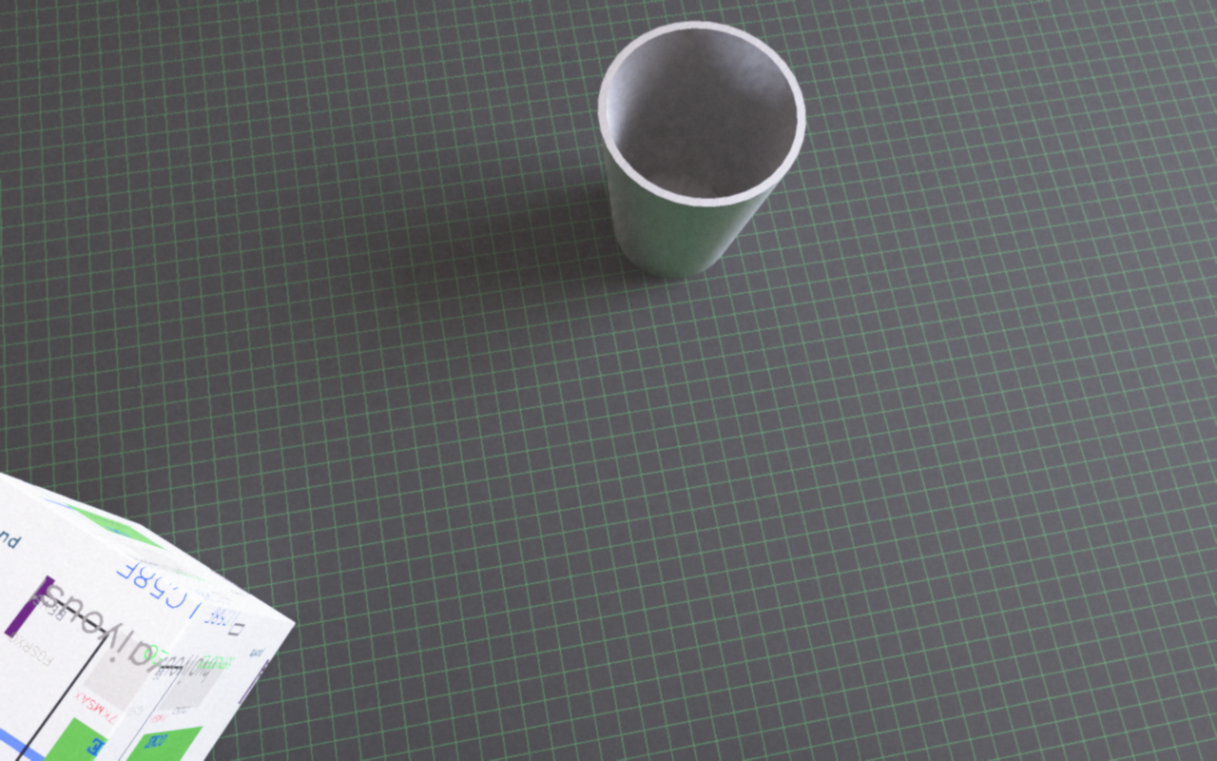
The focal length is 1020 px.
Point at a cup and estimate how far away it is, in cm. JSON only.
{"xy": [694, 141], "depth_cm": 44.9}
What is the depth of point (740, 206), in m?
0.37
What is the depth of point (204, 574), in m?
0.38
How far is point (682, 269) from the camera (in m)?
0.45
